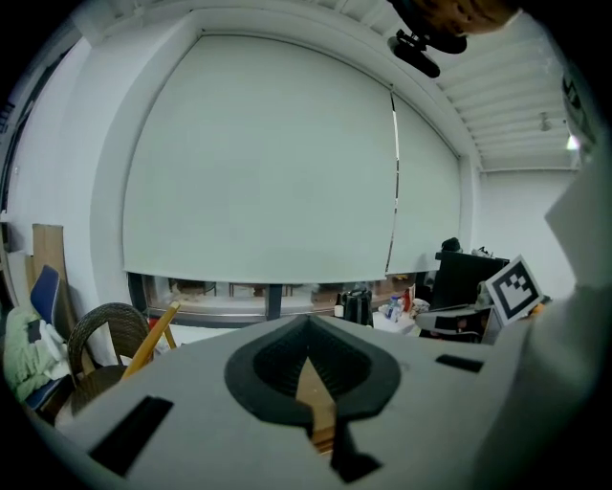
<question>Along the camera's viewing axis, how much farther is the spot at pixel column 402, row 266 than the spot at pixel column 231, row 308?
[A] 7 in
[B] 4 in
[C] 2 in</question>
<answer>A</answer>
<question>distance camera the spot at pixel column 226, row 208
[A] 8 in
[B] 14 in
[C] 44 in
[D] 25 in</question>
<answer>D</answer>
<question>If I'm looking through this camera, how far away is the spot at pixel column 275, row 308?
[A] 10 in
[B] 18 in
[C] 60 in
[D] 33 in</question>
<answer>D</answer>
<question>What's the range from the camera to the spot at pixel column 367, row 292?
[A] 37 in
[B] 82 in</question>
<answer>A</answer>
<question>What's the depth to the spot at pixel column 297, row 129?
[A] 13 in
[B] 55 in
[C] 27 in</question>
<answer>C</answer>
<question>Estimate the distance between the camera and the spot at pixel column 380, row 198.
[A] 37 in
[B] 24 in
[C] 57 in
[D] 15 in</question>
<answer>A</answer>
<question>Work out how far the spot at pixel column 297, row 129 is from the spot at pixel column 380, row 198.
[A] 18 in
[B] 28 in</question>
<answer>B</answer>
